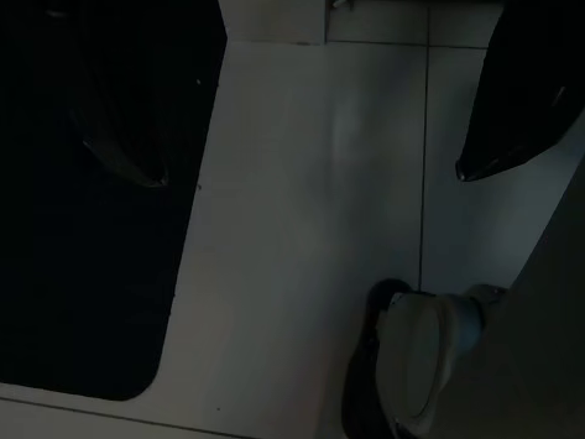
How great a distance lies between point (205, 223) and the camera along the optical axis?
637mm

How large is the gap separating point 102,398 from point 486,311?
47.9 cm

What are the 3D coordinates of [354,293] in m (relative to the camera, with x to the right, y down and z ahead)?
(0.074, 0.090, 0.593)

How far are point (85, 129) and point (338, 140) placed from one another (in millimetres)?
597

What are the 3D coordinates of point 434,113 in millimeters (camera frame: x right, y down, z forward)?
(190, -142, 671)

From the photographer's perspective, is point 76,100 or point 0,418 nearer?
point 76,100

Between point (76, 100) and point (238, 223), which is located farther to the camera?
point (238, 223)

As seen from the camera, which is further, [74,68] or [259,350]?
[259,350]

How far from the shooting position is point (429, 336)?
0.276 metres

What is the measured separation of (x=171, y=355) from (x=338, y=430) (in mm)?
213

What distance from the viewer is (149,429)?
1.817 feet

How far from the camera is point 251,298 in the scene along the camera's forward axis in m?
0.599

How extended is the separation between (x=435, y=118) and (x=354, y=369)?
34.7 cm

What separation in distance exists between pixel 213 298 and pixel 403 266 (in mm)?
236

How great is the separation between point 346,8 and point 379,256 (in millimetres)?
390

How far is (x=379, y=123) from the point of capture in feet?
2.202

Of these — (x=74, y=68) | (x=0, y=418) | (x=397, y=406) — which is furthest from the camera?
(x=0, y=418)

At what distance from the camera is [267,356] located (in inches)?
22.57

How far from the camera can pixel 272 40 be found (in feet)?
2.402

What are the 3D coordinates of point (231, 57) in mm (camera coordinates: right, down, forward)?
(-89, -238, 725)

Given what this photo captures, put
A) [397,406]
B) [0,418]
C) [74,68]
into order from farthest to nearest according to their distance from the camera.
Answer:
[0,418] > [397,406] > [74,68]

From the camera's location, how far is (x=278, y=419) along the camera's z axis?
1.799 ft

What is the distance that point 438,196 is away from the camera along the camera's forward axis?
63.2cm
